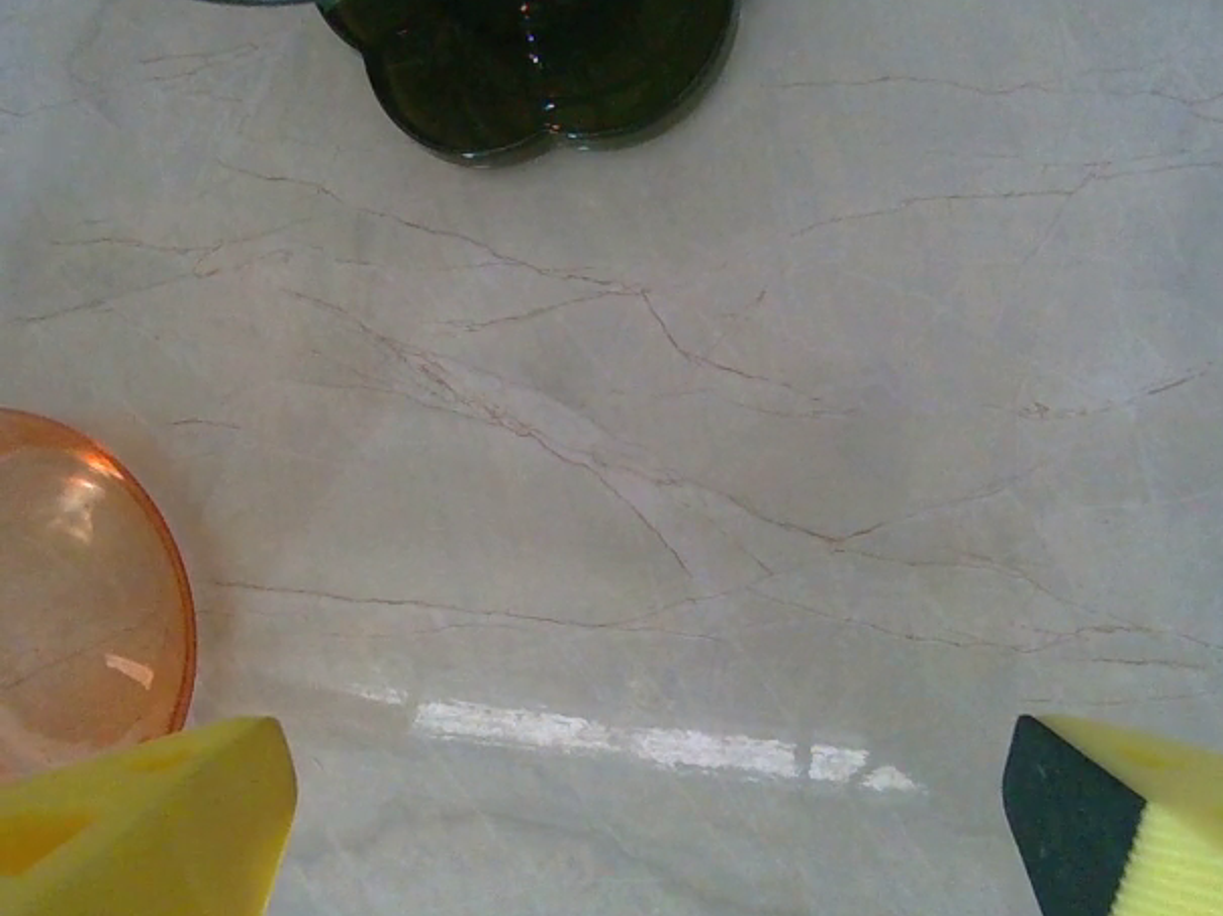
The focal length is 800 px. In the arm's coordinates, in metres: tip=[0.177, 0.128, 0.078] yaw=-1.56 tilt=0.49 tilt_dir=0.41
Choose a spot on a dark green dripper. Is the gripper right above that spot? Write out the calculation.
Dark green dripper: at (538, 49)
Where the gripper would land: (718, 627)
Error right in the image ≈ -0.031 m
Error up in the image ≈ 0.112 m
Image right, in the arm's axes = (cos(yaw), sin(yaw)) = (cos(-1.56), sin(-1.56)) = (0.011, -1.000)
Image up, in the arm's axes = (-sin(yaw), cos(yaw)) = (1.000, 0.011)
Move = error right × image right + error up × image up = -0.031 × (0.011, -1.000) + 0.112 × (1.000, 0.011) = (0.112, 0.032) m
New position = tip + move = (0.177, 0.128) + (0.112, 0.032) = (0.289, 0.160) m
Length of the move = √(0.112² + 0.032²) = 0.116 m
Lined up (within 0.02 m)? 0.116 ≥ 0.02, so no
